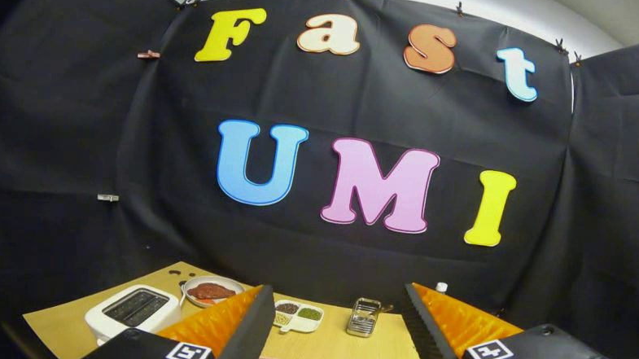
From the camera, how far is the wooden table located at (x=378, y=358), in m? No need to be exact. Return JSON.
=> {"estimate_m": 0.49}
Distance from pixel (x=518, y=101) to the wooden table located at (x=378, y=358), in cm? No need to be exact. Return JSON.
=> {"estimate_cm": 103}
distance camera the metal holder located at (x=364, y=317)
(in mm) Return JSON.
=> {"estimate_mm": 611}
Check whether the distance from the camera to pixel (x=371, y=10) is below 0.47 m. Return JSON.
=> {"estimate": false}
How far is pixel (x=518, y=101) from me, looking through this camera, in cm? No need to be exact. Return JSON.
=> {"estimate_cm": 72}
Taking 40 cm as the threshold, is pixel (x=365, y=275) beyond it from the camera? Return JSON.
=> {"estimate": true}
